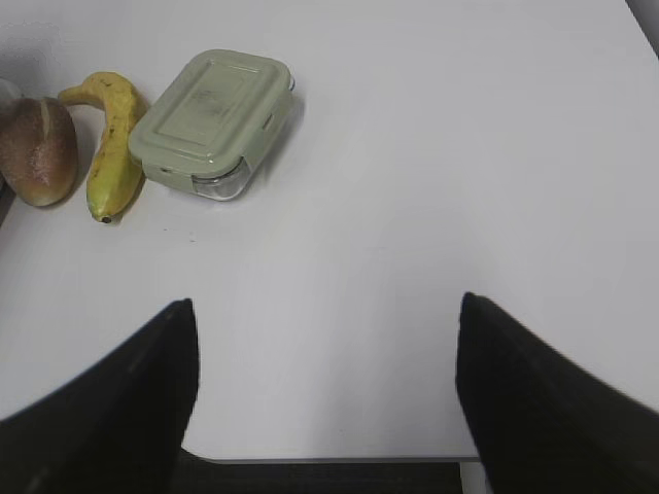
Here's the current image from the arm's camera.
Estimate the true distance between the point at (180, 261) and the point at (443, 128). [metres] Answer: 0.265m
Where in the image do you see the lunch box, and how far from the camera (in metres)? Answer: (211, 120), 0.411m
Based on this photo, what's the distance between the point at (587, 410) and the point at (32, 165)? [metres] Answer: 0.454m
